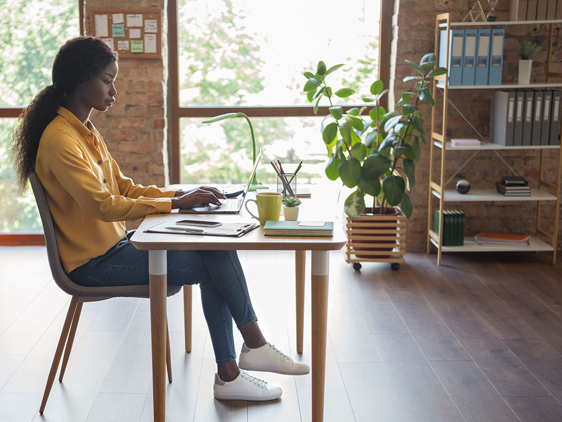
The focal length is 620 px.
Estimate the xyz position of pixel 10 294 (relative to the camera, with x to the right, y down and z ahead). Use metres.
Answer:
(-1.47, 0.45, 3.37)

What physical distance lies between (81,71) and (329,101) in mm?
2219

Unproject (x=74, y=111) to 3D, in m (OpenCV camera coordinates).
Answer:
(-0.73, -0.35, 2.21)

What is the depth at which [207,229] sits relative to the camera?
6.38 feet

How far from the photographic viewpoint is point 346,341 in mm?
2802

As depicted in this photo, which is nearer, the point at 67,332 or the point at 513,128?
the point at 67,332

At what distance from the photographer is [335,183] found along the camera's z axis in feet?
14.4

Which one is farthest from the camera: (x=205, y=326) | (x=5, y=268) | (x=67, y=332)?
(x=5, y=268)

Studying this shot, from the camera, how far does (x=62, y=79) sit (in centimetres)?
217

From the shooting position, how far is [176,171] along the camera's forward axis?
4369 millimetres

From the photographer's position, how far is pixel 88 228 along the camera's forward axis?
2.10m

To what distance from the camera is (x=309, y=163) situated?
437 centimetres

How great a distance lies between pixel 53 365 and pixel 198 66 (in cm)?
258

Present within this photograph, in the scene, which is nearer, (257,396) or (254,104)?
(257,396)

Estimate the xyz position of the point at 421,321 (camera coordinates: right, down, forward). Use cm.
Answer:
(69, 54, 303)

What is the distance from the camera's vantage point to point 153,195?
239 cm

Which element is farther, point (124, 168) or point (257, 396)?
point (124, 168)

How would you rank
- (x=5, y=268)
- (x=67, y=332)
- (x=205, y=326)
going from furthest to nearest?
1. (x=5, y=268)
2. (x=205, y=326)
3. (x=67, y=332)

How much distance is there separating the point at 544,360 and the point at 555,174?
2.01 meters

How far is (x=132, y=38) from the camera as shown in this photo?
4046mm

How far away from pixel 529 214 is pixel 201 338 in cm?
263

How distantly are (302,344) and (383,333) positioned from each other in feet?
1.41

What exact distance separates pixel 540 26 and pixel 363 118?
1.28 meters
